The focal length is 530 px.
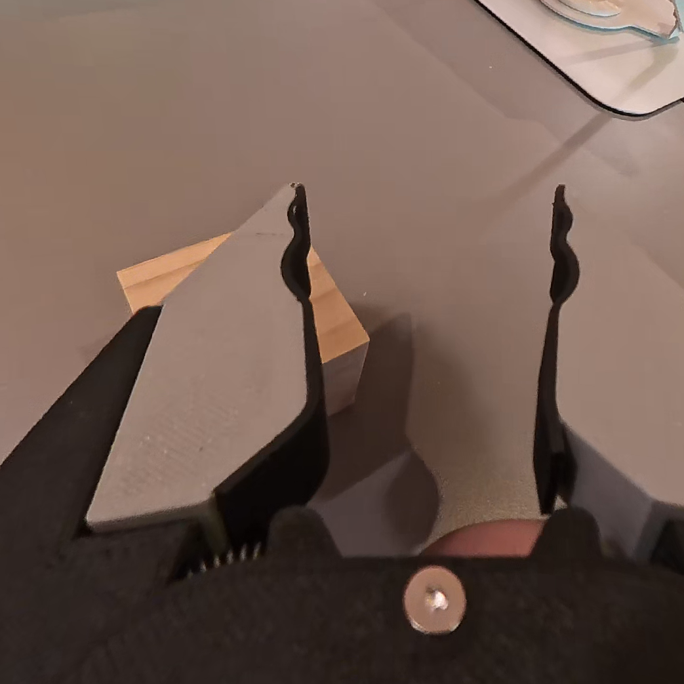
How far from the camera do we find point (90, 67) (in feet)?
0.851

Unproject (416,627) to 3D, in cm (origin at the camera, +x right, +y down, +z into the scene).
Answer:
(0.8, 2.5, 5.4)

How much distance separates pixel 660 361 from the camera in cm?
7.6

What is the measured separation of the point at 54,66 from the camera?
0.258 meters

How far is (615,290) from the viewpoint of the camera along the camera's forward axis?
0.088 m

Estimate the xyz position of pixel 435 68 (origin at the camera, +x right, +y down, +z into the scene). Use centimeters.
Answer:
(5.6, -16.4, 28.3)

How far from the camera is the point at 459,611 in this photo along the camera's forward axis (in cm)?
5.5

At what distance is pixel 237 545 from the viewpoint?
0.076m

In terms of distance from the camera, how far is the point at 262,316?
0.093 metres

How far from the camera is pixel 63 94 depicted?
0.250 metres

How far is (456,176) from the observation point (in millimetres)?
246
